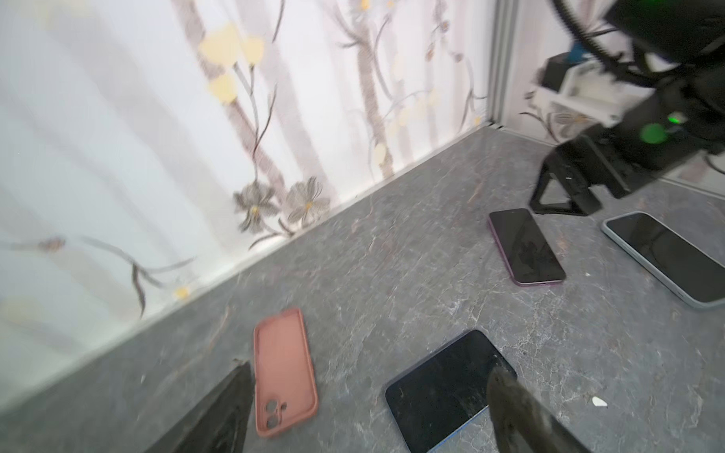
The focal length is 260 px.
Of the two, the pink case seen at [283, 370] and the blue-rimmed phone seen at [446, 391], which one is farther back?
pink case

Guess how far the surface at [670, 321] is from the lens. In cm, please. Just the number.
30.9

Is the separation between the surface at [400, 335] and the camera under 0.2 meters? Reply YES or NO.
NO

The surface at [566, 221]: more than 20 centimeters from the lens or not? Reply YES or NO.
YES

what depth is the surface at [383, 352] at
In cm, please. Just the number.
35.4

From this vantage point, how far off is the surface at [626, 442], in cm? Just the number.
24.6

